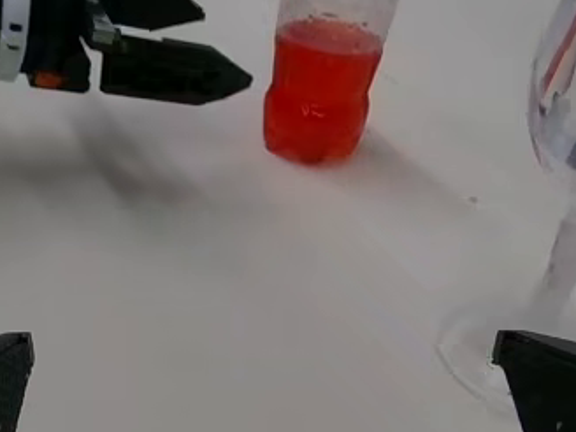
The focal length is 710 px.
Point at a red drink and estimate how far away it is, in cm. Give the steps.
Pixel: (316, 104)
Endpoints: (305, 162), (333, 22)
Size in pixels = √((333 − 305)² + (162 − 22)²) = 143 px
Actual size ≈ 7.6 cm
Depth = focal length × actual size / size in pixels = 710 × 7.6 / 143 = 37.7 cm
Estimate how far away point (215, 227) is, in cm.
33.1
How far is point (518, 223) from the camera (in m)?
0.36
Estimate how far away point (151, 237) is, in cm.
31.8
